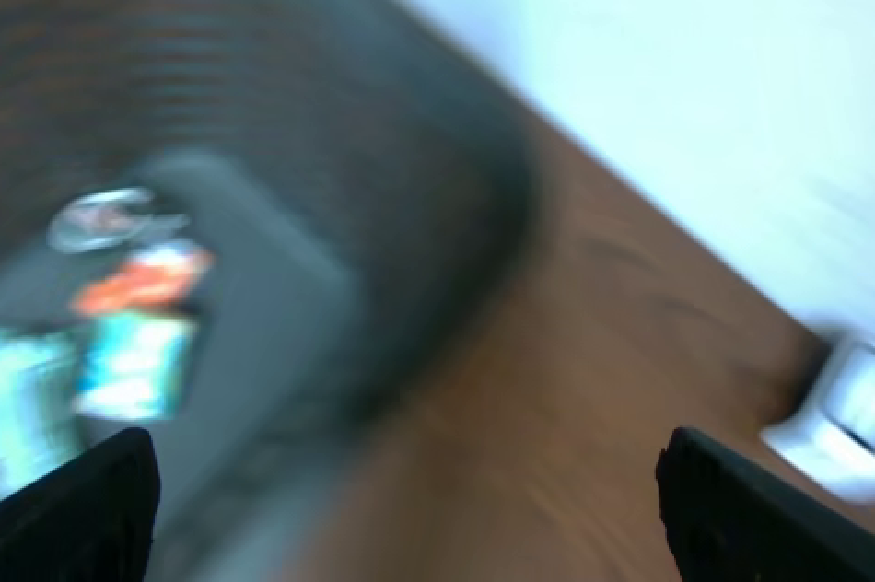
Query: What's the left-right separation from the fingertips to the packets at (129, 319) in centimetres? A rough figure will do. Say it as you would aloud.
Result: Left twenty centimetres.
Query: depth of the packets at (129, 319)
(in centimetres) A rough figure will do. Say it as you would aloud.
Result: Forty-four centimetres.
